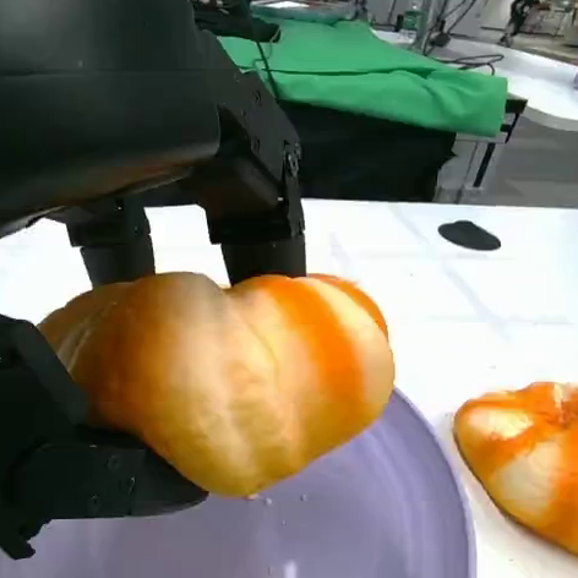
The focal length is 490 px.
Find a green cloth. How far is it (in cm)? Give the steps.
Pixel: (391, 82)
Endpoints: (265, 50), (505, 96)
Apparent size = sqrt((505 - 265)^2 + (96 - 50)^2) = 244 px
Real size: about 33.3 cm
Depth = focal length * real size / apparent size = 490 * 33.3 / 244 = 66.9 cm
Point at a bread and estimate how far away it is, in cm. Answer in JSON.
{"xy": [535, 443], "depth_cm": 21.3}
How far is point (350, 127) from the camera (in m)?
0.631
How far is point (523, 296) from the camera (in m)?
0.381
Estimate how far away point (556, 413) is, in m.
0.233
